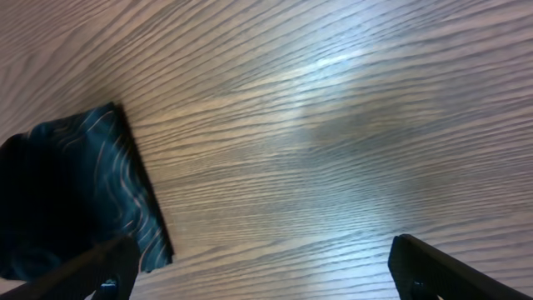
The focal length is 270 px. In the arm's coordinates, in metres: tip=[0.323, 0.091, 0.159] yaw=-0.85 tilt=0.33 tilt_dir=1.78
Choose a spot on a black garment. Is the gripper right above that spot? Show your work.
Black garment: at (78, 201)
Spot straight below the gripper: (316, 140)
Offset right in the picture ~ -0.272 m
Offset up in the picture ~ -0.088 m
Picture right, in the arm's axes = (cos(yaw), sin(yaw)) = (cos(-0.85), sin(-0.85)) = (0.660, -0.751)
Picture up, in the arm's axes = (-sin(yaw), cos(yaw)) = (0.751, 0.660)
Move = offset right * picture right + offset up * picture up = -0.272 * (0.660, -0.751) + (-0.088) * (0.751, 0.660) = (-0.246, 0.146) m
Goal = tip + move = (0.323, 0.091) + (-0.246, 0.146) = (0.077, 0.237) m
Distance to move = sqrt((-0.246)**2 + 0.146**2) = 0.286 m
Lined up (within 0.02 m)? 0.286 >= 0.02, so no
